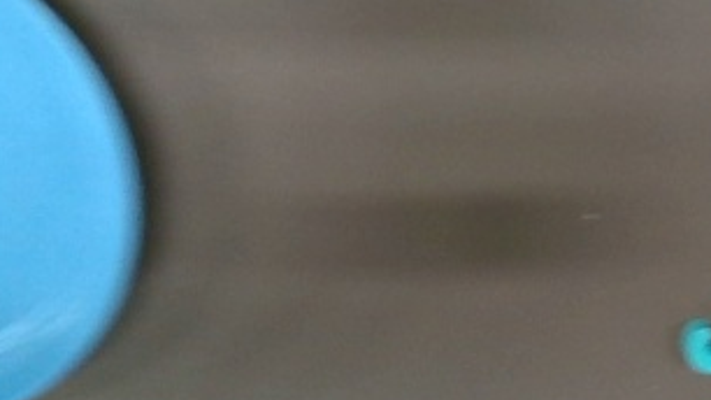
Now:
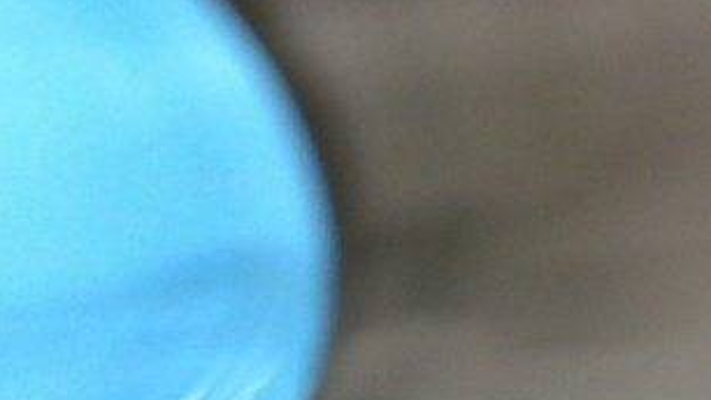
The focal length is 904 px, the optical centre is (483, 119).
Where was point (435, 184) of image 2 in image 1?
[213, 215]
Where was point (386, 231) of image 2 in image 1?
[175, 239]
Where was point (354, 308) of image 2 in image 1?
[143, 286]
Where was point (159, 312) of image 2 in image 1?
[10, 262]
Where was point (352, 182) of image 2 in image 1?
[159, 203]
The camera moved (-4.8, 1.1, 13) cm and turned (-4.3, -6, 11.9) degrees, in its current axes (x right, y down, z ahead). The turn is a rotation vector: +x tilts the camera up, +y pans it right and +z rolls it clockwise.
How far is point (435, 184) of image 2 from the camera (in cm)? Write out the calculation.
Same point in image 1: (213, 215)
Lens distortion: small
With the camera's turn undone = (213, 215) rotated by (4.3, 6, -11.9) degrees = (332, 188)
Disparity in x = 332 - 435 = -103 px
Pixels from centre = 332 - 483 = -151 px
Depth = (focal length * move right - pixels from centre * move ahead) / disparity = (904 * (-4.8) - (-151) * 13) / (-103) = (-4339.2 - (-1963)) / (-103) = -2376.2 / (-103) = 23.1 cm
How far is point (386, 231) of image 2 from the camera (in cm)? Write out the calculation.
Same point in image 1: (175, 239)
Lens distortion: small
With the camera's turn undone = (175, 239) rotated by (4.3, 6, -11.9) degrees = (302, 218)
Disparity in x = 302 - 386 = -84 px
Pixels from centre = 302 - 483 = -181 px
Depth = (focal length * move right - pixels from centre * move ahead) / disparity = (904 * (-4.8) - (-181) * 13) / (-84) = (-4339.2 - (-2353)) / (-84) = -1986.2 / (-84) = 23.6 cm
